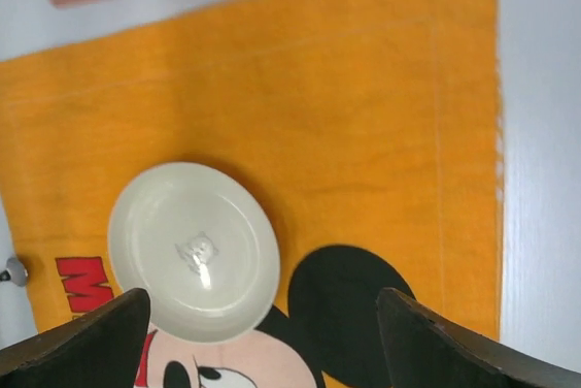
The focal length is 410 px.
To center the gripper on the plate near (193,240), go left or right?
The plate? left.
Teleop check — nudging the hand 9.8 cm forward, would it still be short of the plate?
Yes.
